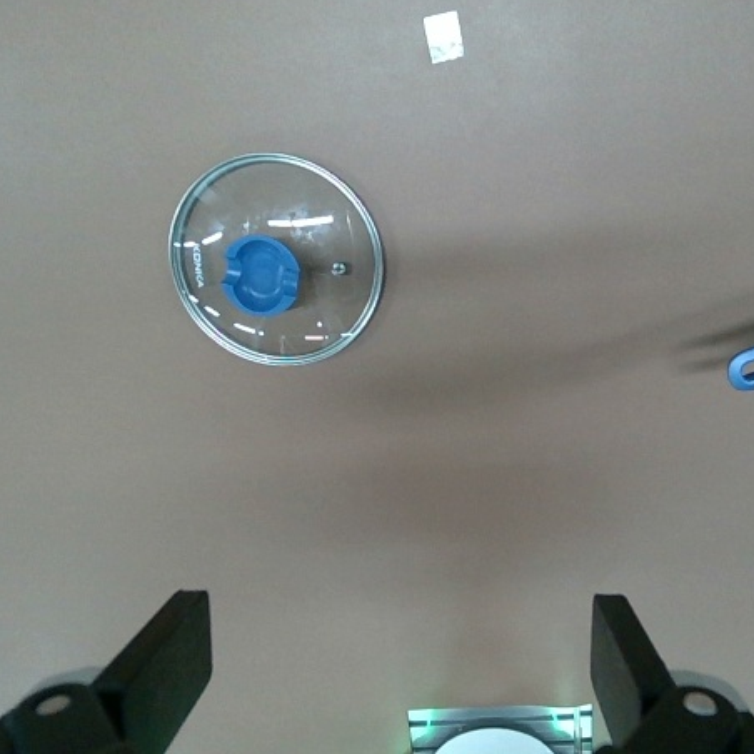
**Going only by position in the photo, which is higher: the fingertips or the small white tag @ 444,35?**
The small white tag @ 444,35

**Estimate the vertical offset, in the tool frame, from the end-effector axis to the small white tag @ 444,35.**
Up 0.267m

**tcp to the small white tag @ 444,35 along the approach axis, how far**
About 0.318m

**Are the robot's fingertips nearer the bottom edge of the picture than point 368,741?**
No

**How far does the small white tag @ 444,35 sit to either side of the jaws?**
Right 0.009m

